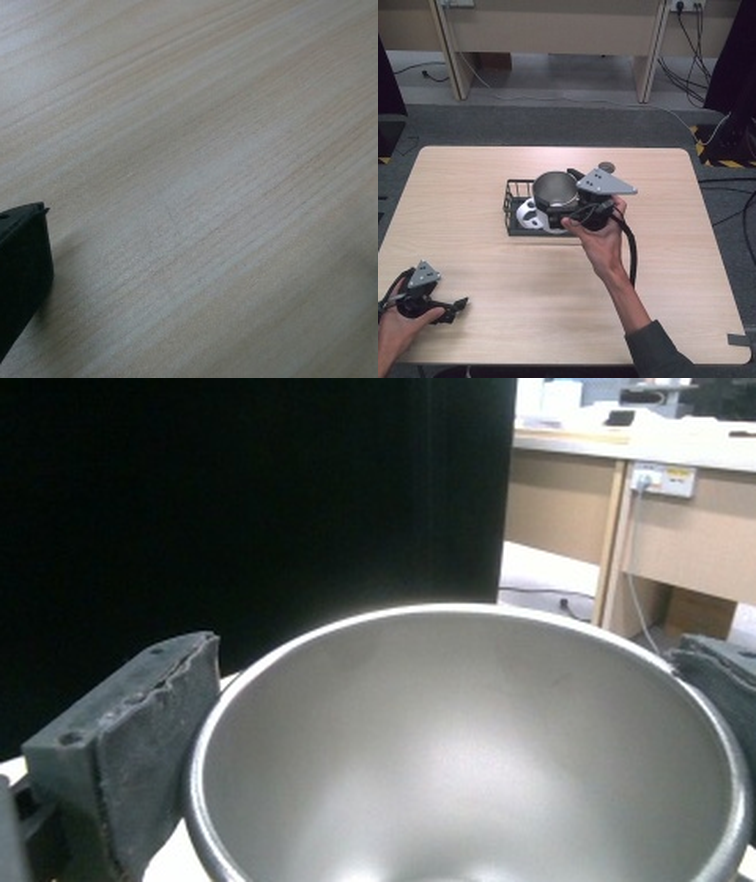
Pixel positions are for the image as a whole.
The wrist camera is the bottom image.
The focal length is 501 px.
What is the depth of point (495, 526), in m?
1.464
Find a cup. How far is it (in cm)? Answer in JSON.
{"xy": [472, 745], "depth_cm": 12.9}
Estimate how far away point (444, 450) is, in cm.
138.6
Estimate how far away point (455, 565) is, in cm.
152.2
